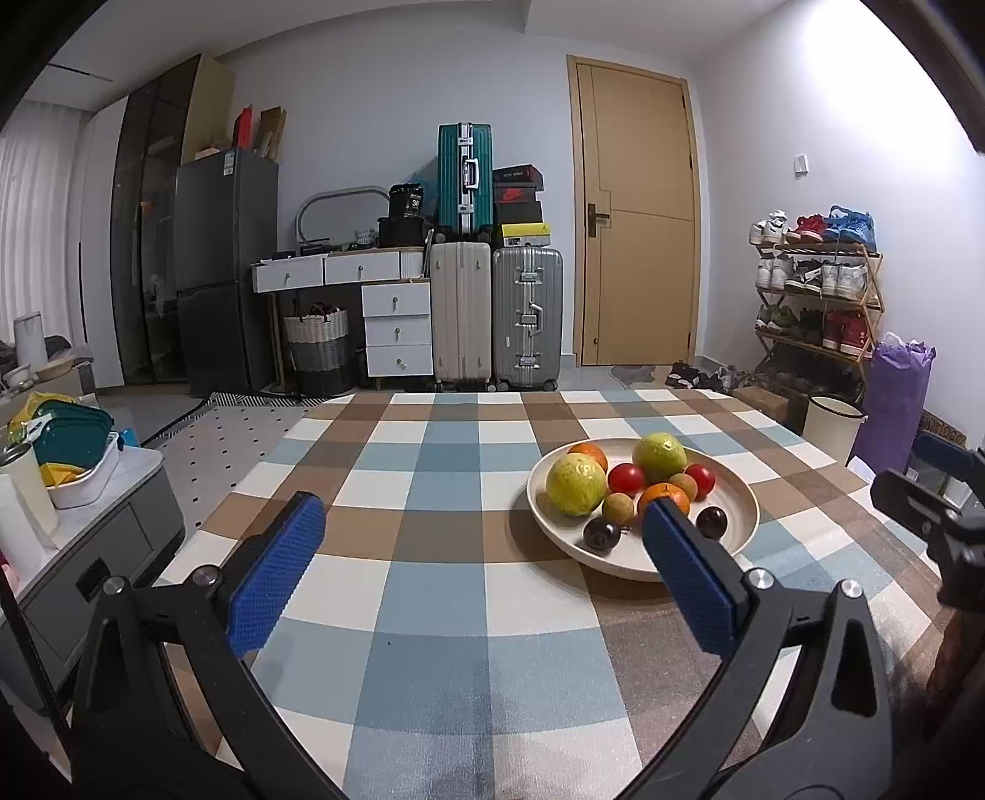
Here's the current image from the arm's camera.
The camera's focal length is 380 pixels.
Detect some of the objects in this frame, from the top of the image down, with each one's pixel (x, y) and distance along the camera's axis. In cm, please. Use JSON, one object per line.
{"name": "green suitcase", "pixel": [465, 204], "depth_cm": 170.1}
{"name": "black refrigerator", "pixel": [225, 212], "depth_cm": 154.4}
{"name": "gray suitcase", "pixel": [460, 273], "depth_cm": 175.6}
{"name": "gray suitcase", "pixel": [527, 280], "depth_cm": 175.3}
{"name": "green guava", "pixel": [660, 456], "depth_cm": 30.1}
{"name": "red tomato", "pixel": [628, 479], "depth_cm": 29.4}
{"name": "red tomato", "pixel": [705, 479], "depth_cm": 28.3}
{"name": "green guava", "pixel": [576, 482], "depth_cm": 26.4}
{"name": "orange tangerine", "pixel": [658, 490], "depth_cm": 25.5}
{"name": "dark purple plum", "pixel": [711, 522], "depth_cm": 23.1}
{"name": "dark purple plum", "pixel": [600, 535], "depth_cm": 23.6}
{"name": "white plate", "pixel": [629, 559], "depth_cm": 23.0}

